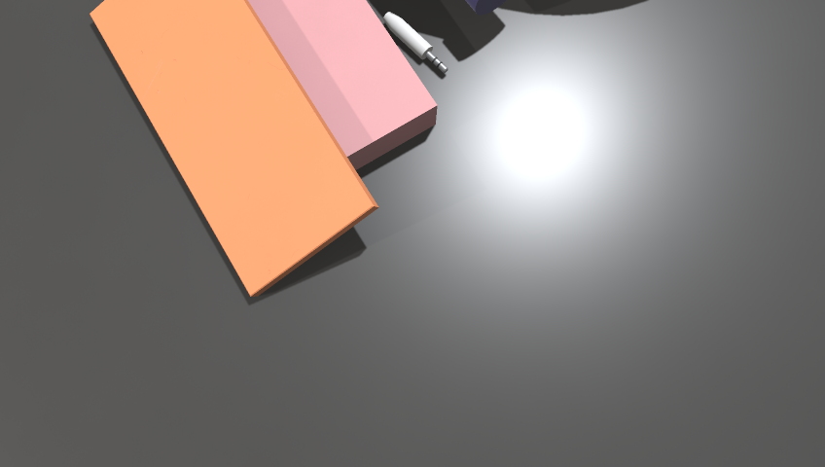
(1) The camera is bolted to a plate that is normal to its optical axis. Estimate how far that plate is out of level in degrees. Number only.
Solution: 15
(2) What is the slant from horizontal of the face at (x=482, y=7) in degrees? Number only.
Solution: 90
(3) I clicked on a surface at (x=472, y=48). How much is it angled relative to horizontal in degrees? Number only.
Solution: 0
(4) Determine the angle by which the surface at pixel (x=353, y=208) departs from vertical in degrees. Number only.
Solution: 69
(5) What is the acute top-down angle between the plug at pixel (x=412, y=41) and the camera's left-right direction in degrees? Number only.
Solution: 46
